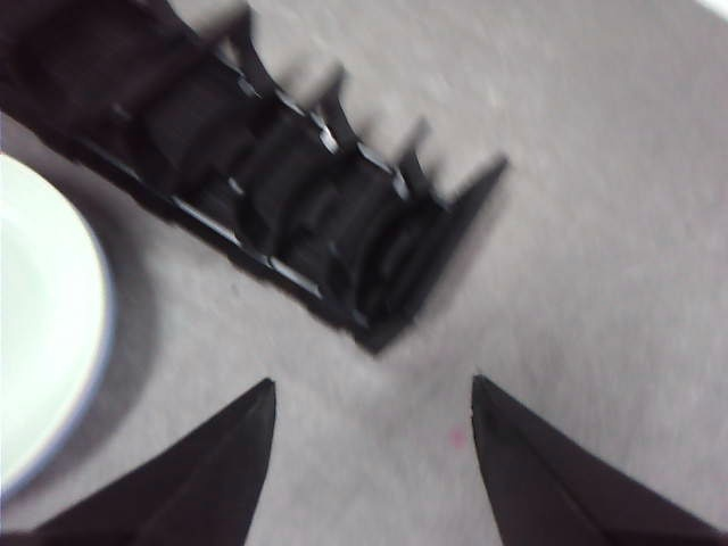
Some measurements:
### Compute the x-y correction (gripper frame, no approach) needed to point the gripper at the black rack at (286, 205). Use millimeters.
51 mm left, then 0 mm up

### How much approach distance remains between the fingertips and the black rack at (286, 205)? Use millimeters.
about 189 mm

